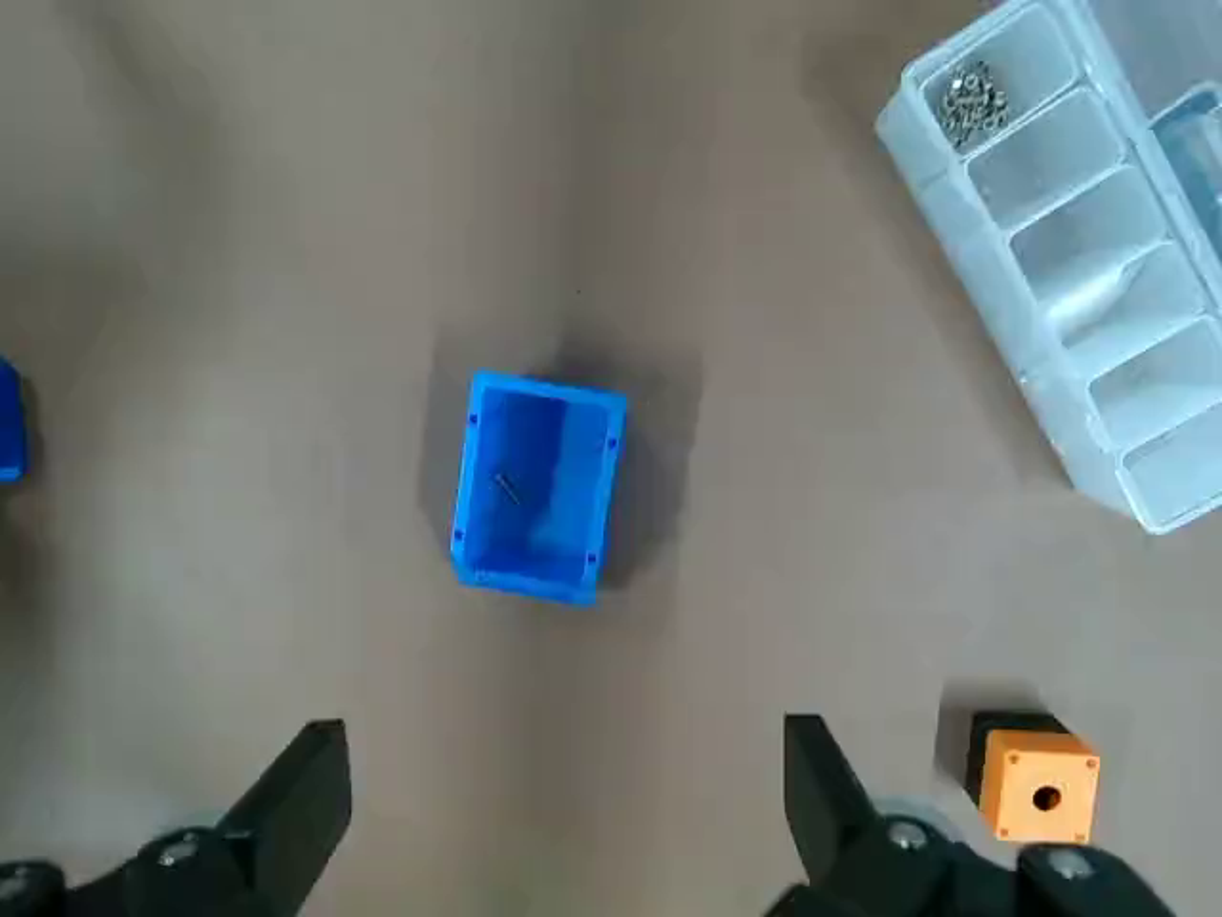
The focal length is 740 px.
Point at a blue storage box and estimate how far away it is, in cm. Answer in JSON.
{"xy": [541, 449], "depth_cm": 61.5}
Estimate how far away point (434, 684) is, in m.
0.66
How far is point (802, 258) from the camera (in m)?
0.58
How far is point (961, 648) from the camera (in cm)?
61.7
